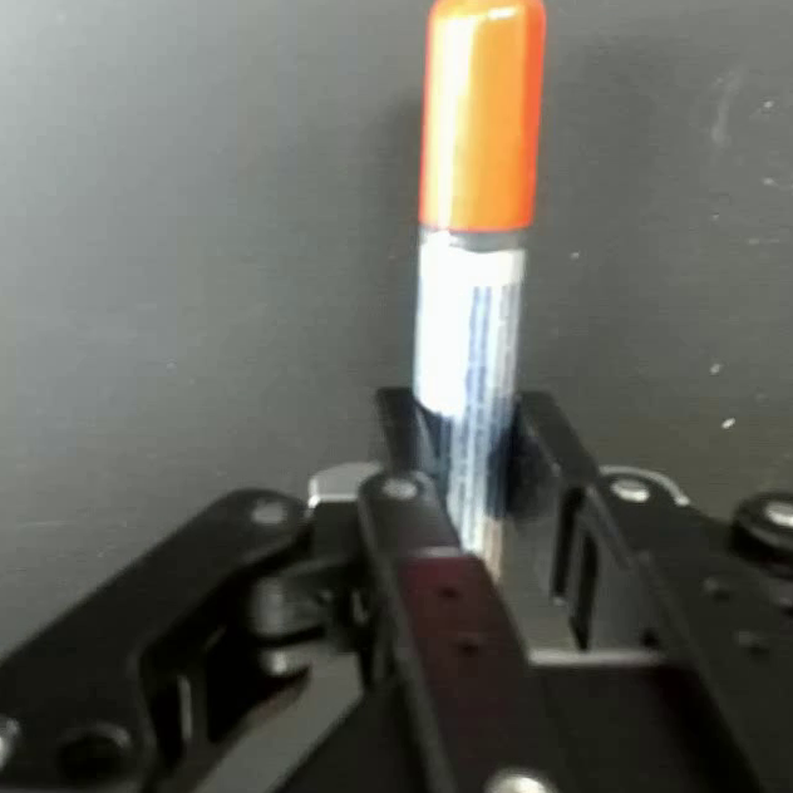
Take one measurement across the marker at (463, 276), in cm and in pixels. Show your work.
Real size: about 1.7 cm
Opposite edges: (419, 273), (522, 280)
Size in the image = sqrt((522 - 419)^2 + (280 - 273)^2) = 103 px
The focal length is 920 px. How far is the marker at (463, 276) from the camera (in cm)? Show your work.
Distance from the camera = focal length * real size / size in the image = 920 * 1.7 / 103 = 15.2 cm
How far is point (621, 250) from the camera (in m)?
0.20
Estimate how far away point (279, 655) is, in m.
0.12
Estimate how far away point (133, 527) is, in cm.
22.4
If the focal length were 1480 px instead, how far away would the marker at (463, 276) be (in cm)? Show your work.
Distance from the camera = focal length * real size / size in the image = 1480 * 1.7 / 103 = 24.4 cm
